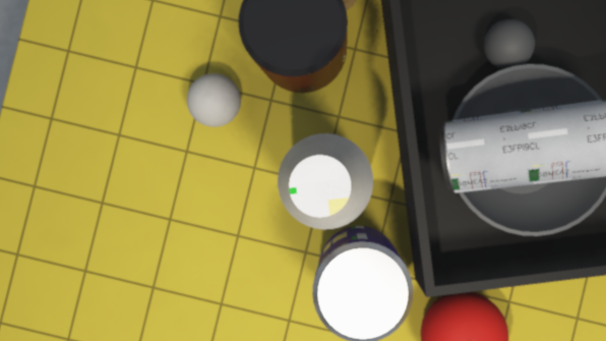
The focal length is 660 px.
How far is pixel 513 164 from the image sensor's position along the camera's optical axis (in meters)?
0.440

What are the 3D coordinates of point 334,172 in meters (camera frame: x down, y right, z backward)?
(0.001, 0.015, -0.319)

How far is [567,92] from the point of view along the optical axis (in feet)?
1.672

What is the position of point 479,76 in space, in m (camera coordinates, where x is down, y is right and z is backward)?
(-0.078, 0.147, -0.539)

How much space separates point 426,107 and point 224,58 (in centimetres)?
17.4

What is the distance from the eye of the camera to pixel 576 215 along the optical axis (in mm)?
500

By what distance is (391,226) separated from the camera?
21.54 inches

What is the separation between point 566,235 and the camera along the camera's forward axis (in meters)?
0.535

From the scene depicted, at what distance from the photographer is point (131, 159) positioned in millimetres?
560

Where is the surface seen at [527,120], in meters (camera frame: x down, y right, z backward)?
(-0.034, 0.154, -0.441)

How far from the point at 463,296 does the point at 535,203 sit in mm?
99

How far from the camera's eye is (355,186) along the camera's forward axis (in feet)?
1.243

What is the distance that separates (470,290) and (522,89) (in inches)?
6.70

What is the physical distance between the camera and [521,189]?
53.3 centimetres

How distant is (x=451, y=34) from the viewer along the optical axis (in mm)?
540
